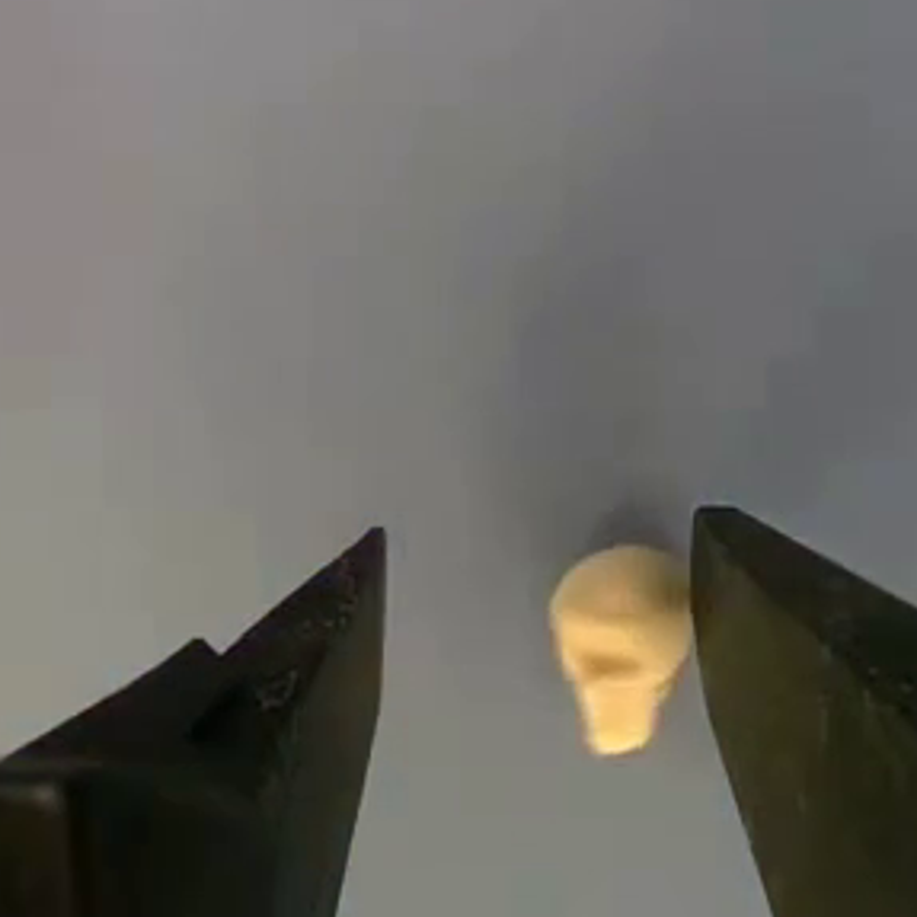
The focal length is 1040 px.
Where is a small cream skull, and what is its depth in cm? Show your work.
Pixel: (618, 599)
Endpoints: (608, 551), (646, 743)
Size in pixels = √((646 - 608)² + (743 - 551)²) = 196 px
Physical size ≈ 2.2 cm
Distance from the camera = focal length · physical size / size in pixels = 1040 · 2.2 / 196 = 11.7 cm
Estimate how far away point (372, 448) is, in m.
0.125
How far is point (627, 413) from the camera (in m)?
0.117
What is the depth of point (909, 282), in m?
0.106
